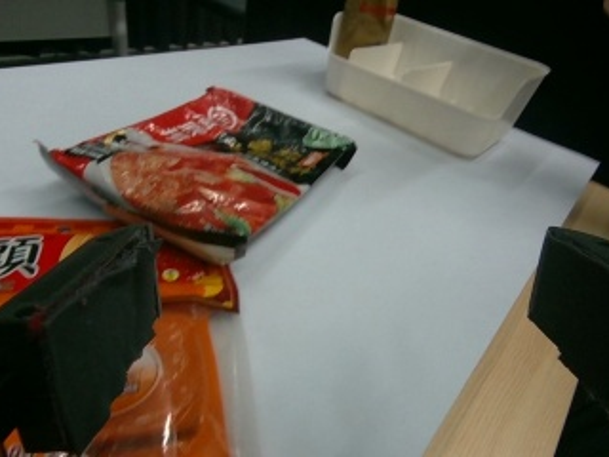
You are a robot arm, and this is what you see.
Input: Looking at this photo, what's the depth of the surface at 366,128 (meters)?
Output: 0.468 meters.
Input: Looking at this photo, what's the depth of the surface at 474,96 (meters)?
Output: 0.532 meters.
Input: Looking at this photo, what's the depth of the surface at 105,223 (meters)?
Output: 0.259 meters.
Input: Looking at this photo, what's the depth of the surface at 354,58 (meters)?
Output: 0.498 meters.
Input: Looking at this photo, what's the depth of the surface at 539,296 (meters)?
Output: 0.088 meters.
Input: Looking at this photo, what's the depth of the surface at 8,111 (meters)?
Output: 0.353 meters.
